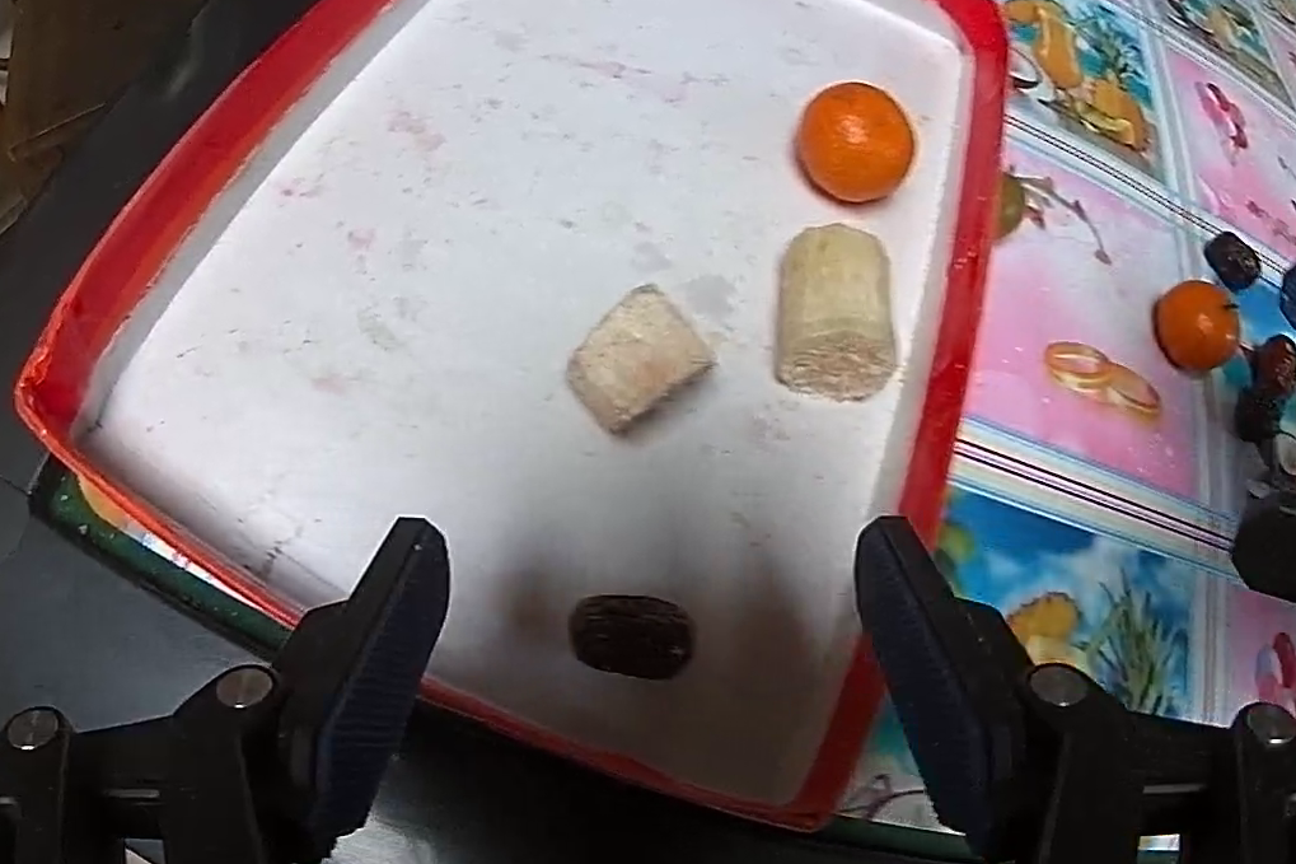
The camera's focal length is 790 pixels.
> Before the grasp: does the tangerine fit within a 8.2 cm grip aperture? (Y/N)
Y
> need distance the tangerine at (852, 139) to the red-rimmed white tray at (983, 206)
A rough figure will do. Tell me briefly.
approx 5 cm
> The dark date or the tangerine, which one's closer? Tell me briefly.
The dark date, it seems.
